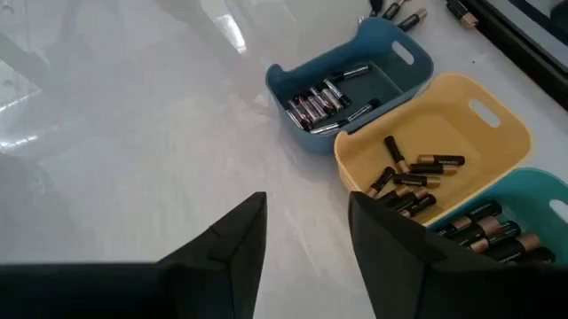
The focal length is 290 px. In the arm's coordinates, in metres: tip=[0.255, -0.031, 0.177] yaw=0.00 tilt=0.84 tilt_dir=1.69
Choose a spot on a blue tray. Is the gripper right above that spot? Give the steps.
Blue tray: pixel (395, 79)
Where the gripper would land: (319, 265)
Offset right in the image: about 0.099 m
Offset up in the image: about 0.201 m
Image right, in the arm's axes = (cos(yaw), sin(yaw)) = (cos(0.00), sin(0.00)) = (1.000, 0.000)
Image up, in the arm's axes = (-sin(yaw), cos(yaw)) = (0.000, 1.000)
Move = offset right * image right + offset up * image up = 0.099 * (1.000, 0.000) + 0.201 * (0.000, 1.000) = (0.099, 0.201) m
Goal = tip + move = (0.255, -0.031) + (0.099, 0.201) = (0.354, 0.170) m
Length of the move = sqrt(0.099^2 + 0.201^2) = 0.224 m
Lined up (within 0.02 m)? 0.224 >= 0.02, so no
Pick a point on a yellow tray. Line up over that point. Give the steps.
Yellow tray: pixel (435, 124)
Where the gripper would land: (319, 265)
Offset right in the image: about 0.133 m
Offset up in the image: about 0.142 m
Image right, in the arm's axes = (cos(yaw), sin(yaw)) = (cos(0.00), sin(0.00)) = (1.000, 0.000)
Image up, in the arm's axes = (-sin(yaw), cos(yaw)) = (0.000, 1.000)
Move = offset right * image right + offset up * image up = 0.133 * (1.000, 0.000) + 0.142 * (0.000, 1.000) = (0.133, 0.142) m
Goal = tip + move = (0.255, -0.031) + (0.133, 0.142) = (0.388, 0.111) m
Length of the move = sqrt(0.133^2 + 0.142^2) = 0.195 m
Lined up before the move (within 0.02 m)? 0.195 >= 0.02, so no
